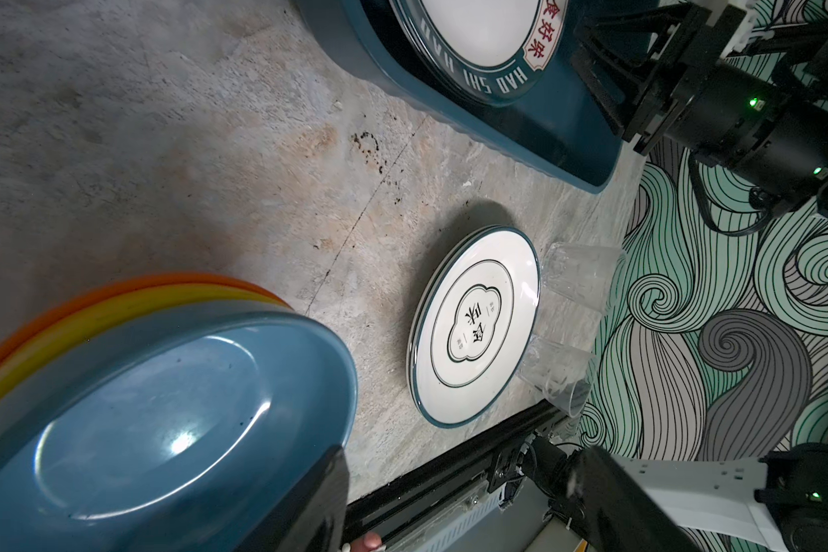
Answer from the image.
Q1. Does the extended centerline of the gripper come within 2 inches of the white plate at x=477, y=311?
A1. no

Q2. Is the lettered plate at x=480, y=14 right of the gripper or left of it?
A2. right

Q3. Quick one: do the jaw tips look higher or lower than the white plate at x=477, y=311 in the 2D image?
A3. lower

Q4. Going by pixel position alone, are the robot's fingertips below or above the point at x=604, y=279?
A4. below

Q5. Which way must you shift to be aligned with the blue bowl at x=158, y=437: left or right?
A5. left

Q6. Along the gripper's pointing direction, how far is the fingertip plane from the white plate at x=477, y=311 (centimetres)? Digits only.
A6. 23.5

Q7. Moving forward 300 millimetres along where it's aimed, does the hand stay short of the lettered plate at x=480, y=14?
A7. no

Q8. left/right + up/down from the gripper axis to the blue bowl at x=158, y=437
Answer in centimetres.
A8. left: 11.8 / down: 2.5

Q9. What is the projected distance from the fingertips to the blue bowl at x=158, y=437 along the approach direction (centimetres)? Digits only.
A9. 2.9

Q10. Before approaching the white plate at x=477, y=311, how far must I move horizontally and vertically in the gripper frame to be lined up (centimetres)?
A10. right: 1.7 / down: 10.8

